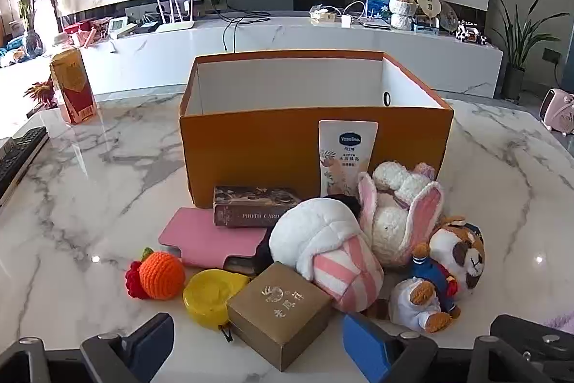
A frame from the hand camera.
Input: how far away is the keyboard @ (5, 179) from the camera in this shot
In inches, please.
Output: I'd say 18 inches.
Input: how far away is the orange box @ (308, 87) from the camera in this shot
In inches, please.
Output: I'd say 21 inches.
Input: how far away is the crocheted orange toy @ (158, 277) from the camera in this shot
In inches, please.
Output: I'd say 12 inches.
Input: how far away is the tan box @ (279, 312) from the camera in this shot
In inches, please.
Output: I'd say 10 inches.
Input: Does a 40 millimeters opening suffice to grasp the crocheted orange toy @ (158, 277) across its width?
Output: nope
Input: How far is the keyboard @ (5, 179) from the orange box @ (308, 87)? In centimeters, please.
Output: Best guess: 50 centimeters.
